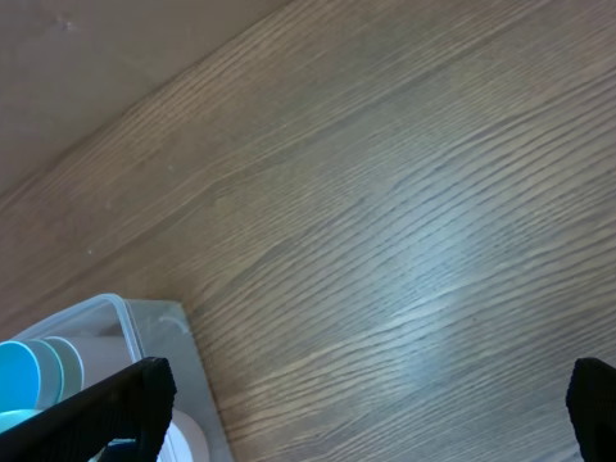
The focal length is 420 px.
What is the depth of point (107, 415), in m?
0.073
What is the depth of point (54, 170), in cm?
54.6
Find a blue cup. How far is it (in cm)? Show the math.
Pixel: (18, 372)
Edges: (9, 342), (20, 408)
Size in the image = sqrt((20 - 9)**2 + (408 - 342)**2) = 67 px
True size ~ 5.8 cm
Depth = focal length * true size / size in the image = 420 * 5.8 / 67 = 36.4 cm
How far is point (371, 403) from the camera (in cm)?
40.3
